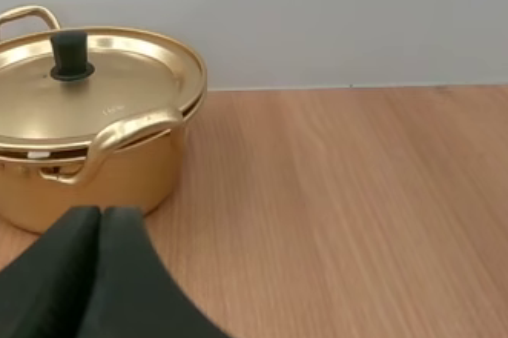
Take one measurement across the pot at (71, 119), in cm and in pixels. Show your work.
Actual size ≈ 12.4 cm
Edge pixels: (36, 230), (82, 28)
Apparent size = √((82 − 36)² + (230 − 28)²) = 207 px
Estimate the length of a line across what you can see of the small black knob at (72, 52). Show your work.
Actual size ≈ 3.1 cm
Edge pixels: (72, 29), (72, 80)
Apparent size = 80 − 29 = 51 px
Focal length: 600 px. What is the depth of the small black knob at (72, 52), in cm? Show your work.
Distance = focal length × actual size ÷ apparent size = 600 × 3.1 ÷ 51 = 36.5 cm
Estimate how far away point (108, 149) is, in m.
0.297
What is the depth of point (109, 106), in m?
0.332
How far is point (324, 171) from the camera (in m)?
0.398
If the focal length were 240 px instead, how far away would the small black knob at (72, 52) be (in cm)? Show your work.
Distance = focal length × actual size ÷ apparent size = 240 × 3.1 ÷ 51 = 14.6 cm
